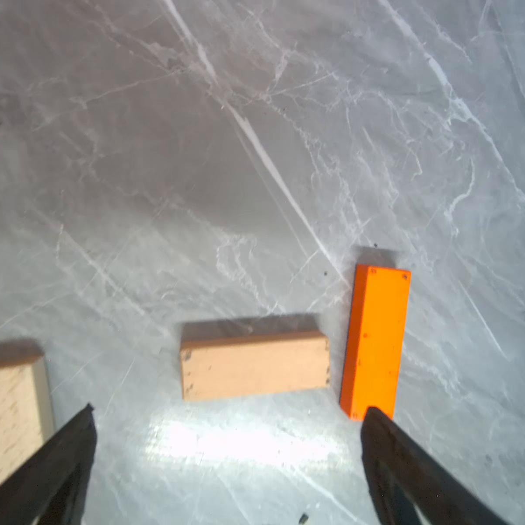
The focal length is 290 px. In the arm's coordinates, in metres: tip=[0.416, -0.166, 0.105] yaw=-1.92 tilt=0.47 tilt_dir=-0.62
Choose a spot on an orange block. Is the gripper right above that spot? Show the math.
Orange block: at (382, 285)
Where the gripper would land: (214, 349)
Error right in the image: about 0.103 m
Error up in the image: about 0.033 m
Image right, in the arm's axes = (cos(yaw), sin(yaw)) = (cos(-1.92), sin(-1.92)) = (-0.342, -0.940)
Image up, in the arm's axes = (-sin(yaw), cos(yaw)) = (0.940, -0.342)
Move = error right * image right + error up * image up = 0.103 * (-0.342, -0.940) + 0.033 * (0.940, -0.342) = (-0.004, -0.108) m
New position = tip + move = (0.416, -0.166) + (-0.004, -0.108) = (0.412, -0.274) m
Distance to move = sqrt((-0.004)^2 + (-0.108)^2) = 0.108 m
Lined up (within 0.02 m)? 0.108 >= 0.02, so no
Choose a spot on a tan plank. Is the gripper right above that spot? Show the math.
Tan plank: at (233, 367)
Where the gripper would land: (214, 349)
Error right in the image: about 0.011 m
Error up in the image: about -0.010 m
Image right, in the arm's axes = (cos(yaw), sin(yaw)) = (cos(-1.92), sin(-1.92)) = (-0.342, -0.940)
Image up, in the arm's axes = (-sin(yaw), cos(yaw)) = (0.940, -0.342)
Move = error right * image right + error up * image up = 0.011 * (-0.342, -0.940) + (-0.010) * (0.940, -0.342) = (-0.013, -0.007) m
New position = tip + move = (0.416, -0.166) + (-0.013, -0.007) = (0.403, -0.173) m
Distance to move = sqrt((-0.013)^2 + (-0.007)^2) = 0.015 m
Lined up (within 0.02 m)? 0.015 < 0.02, so yes
